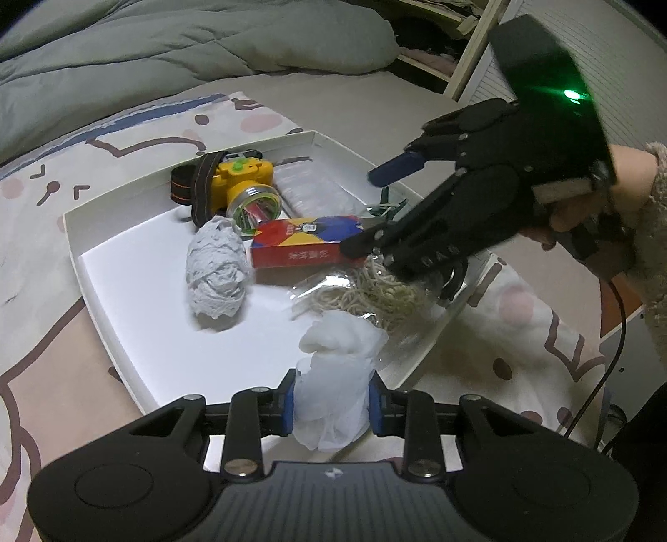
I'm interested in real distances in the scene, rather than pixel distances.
The straight-line distance between point (215, 381) and point (570, 122) is 24.4 centimeters.
The scene depth at point (248, 58) is 56.8 centimeters.
Point (411, 105) is at a depth of 76.8 centimeters.
The distance of point (116, 147) from point (248, 58) is about 48.9 centimeters.
